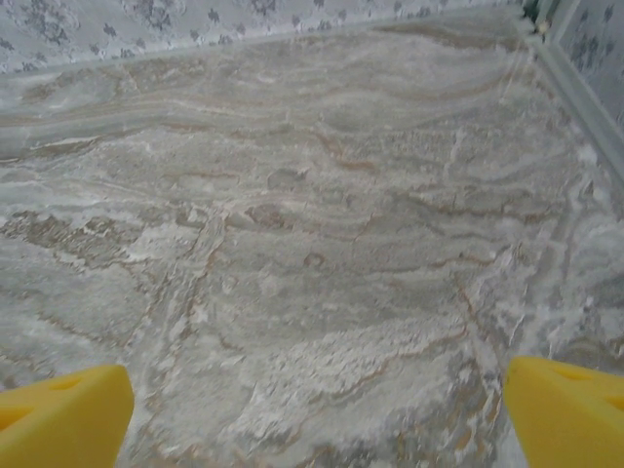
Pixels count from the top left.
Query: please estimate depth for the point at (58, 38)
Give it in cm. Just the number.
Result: 41.5
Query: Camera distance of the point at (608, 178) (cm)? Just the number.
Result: 28.8
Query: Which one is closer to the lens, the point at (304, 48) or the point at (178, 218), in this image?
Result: point at (178, 218)
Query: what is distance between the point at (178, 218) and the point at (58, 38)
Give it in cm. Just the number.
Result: 29.2
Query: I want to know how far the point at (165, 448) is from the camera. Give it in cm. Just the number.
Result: 22.0
